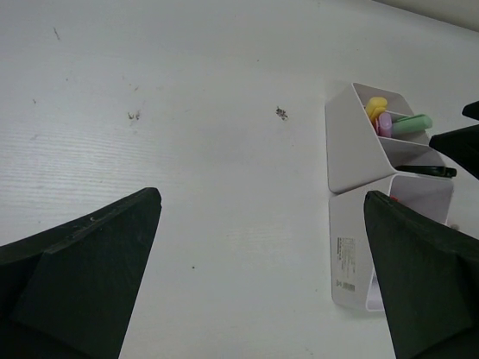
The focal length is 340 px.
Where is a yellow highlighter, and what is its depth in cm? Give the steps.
Pixel: (376, 104)
Edge pixels: (368, 116), (383, 97)
Size in the image = sqrt((383 - 368)^2 + (116 - 97)^2) = 24 px
True size: about 2.9 cm
Distance = focal length * true size / size in the image = 340 * 2.9 / 24 = 41.1 cm
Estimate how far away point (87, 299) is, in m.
0.09
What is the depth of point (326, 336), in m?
0.42
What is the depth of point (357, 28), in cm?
60.2
